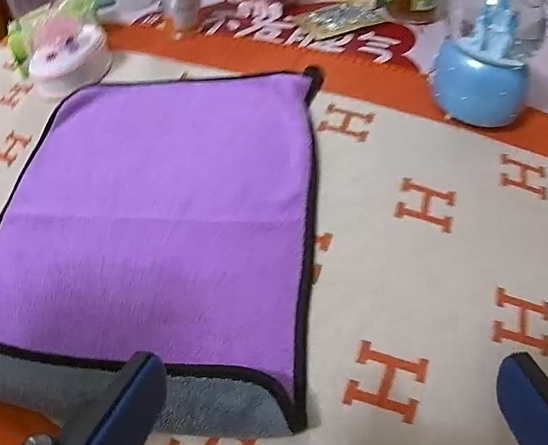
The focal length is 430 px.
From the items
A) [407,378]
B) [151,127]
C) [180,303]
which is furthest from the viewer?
[151,127]

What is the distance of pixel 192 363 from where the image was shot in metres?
0.26

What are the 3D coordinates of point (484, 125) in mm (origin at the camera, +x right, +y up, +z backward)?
(202, 97, -369)

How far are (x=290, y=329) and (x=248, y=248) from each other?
0.231 ft

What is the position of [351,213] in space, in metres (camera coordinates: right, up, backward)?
(0.061, 0.007, -0.328)

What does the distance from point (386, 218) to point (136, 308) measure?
0.20 meters

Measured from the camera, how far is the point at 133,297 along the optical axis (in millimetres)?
292

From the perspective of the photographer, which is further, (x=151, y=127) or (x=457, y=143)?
(x=151, y=127)

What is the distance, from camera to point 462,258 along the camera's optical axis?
11.67 inches

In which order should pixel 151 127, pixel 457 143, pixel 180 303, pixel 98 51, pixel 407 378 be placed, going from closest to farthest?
pixel 407 378 → pixel 180 303 → pixel 457 143 → pixel 151 127 → pixel 98 51

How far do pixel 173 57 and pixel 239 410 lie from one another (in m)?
0.41

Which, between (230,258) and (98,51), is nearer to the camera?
(230,258)

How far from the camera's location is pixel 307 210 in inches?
12.82

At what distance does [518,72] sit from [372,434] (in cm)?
33.2

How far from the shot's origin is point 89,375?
0.792 feet

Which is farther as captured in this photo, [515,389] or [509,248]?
[509,248]

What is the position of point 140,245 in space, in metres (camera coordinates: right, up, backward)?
(-0.104, -0.017, -0.318)

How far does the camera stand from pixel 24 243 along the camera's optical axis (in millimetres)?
328

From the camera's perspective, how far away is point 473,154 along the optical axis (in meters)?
0.36

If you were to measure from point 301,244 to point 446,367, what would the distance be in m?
0.13

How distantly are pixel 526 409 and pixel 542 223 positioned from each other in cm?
28.2

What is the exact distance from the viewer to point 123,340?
272 millimetres

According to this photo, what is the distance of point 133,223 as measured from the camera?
1.085 ft
